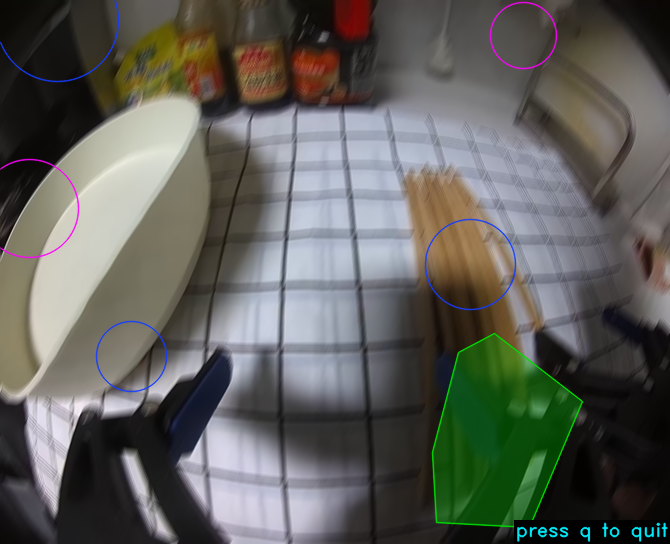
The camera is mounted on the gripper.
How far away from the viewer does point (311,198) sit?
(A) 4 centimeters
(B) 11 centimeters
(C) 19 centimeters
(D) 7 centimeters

C

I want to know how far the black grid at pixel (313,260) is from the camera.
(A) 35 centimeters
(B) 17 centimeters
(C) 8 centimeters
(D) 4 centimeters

B

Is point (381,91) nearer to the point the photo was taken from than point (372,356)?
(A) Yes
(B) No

B

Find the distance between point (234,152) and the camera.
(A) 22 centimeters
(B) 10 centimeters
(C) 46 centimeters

A

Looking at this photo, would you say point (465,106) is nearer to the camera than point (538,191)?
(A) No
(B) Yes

A

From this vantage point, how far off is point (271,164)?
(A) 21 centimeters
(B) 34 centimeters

A

